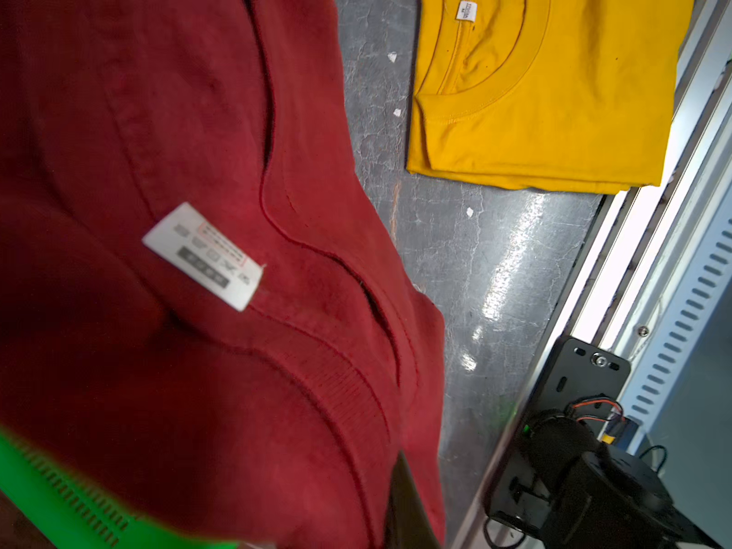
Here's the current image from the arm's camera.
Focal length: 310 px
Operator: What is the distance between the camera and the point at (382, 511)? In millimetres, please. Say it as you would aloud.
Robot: Sixty-four millimetres
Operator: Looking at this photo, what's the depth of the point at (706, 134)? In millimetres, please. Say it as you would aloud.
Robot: Two hundred eighty-four millimetres
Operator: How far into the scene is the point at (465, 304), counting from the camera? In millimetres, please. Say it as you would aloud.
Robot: Three hundred seventeen millimetres
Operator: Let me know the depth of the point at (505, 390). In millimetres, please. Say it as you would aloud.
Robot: Three hundred twenty-four millimetres
